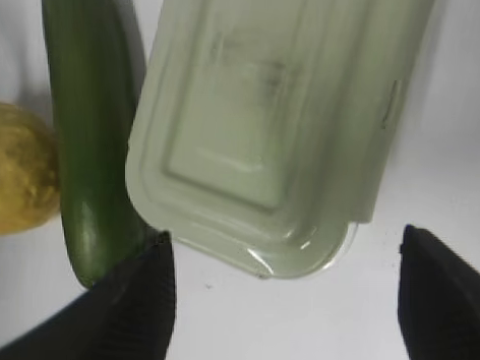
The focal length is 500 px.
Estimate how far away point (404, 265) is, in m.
0.11
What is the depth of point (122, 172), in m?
0.26
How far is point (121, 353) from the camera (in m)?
0.09
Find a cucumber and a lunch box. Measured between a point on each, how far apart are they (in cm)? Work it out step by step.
Cucumber: pixel (88, 116), depth ~ 25.8 cm
Lunch box: pixel (267, 87), depth ~ 19.0 cm
Gap in the image plane ~ 9.5 cm
Depth gap = 25.8 - 19.0 = 6.8 cm
Distance = sqrt(gap in the image plane**2 + depth gap**2) = sqrt(9.5**2 + 6.8**2) = 11.7 cm
